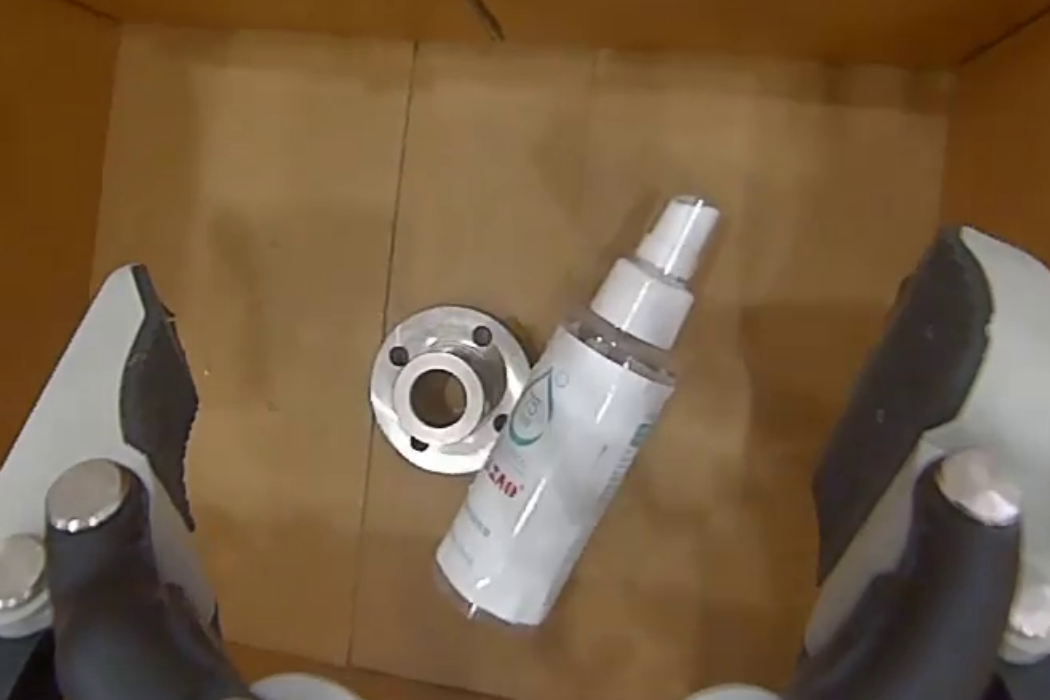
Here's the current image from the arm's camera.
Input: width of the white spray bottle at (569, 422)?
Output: A gripper closing on the white spray bottle at (569, 422) needs an opening of about 37 mm.
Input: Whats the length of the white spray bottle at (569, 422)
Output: The longest measurement of the white spray bottle at (569, 422) is around 133 mm.
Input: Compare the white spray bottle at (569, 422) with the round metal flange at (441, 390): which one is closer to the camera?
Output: The white spray bottle at (569, 422) and the round metal flange at (441, 390) differ in depth, and the closer of them is the white spray bottle.
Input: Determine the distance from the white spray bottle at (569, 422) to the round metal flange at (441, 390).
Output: The 3D distance between the white spray bottle at (569, 422) and the round metal flange at (441, 390) comes to 58 mm.
